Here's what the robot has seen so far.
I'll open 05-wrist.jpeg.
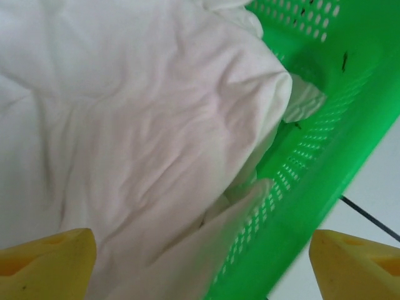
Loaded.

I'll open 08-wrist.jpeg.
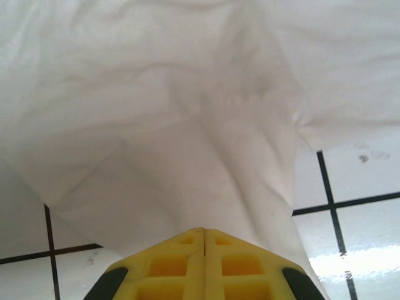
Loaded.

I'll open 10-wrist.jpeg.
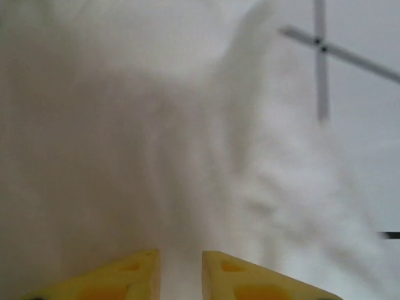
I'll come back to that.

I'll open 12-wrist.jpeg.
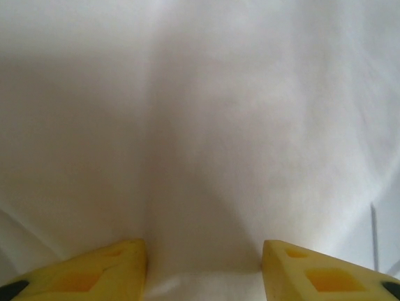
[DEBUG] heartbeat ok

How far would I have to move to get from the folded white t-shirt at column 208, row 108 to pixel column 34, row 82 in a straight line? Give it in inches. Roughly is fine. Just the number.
3

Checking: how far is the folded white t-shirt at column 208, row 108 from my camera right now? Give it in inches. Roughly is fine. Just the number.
5

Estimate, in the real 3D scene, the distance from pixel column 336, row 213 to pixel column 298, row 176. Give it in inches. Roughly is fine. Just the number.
2

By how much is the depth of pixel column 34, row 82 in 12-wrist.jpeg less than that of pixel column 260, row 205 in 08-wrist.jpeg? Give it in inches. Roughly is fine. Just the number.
3

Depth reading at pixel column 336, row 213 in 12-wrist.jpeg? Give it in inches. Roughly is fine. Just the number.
7

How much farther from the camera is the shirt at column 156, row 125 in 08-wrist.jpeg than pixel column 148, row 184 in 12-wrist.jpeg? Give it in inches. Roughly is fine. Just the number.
3

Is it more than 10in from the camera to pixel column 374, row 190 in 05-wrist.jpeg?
No

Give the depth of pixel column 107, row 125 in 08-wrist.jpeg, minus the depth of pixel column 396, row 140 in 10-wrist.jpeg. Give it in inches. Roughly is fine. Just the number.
-1

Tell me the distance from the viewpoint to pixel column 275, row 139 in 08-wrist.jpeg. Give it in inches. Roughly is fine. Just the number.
7

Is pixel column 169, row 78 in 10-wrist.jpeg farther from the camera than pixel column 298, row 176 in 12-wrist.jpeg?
No

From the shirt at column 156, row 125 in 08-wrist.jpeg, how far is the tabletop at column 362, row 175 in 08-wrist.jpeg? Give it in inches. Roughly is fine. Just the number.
6

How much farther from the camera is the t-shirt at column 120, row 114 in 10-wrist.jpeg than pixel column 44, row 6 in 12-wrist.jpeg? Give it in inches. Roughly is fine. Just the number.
1

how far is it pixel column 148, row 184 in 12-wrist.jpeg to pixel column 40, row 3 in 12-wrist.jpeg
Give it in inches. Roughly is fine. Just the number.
3

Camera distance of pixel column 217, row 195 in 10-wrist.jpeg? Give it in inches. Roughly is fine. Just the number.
5

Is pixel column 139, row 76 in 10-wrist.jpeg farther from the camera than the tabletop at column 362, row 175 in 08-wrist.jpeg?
No

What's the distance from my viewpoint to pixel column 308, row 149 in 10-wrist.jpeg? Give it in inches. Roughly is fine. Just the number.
6

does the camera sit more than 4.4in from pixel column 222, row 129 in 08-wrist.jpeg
Yes

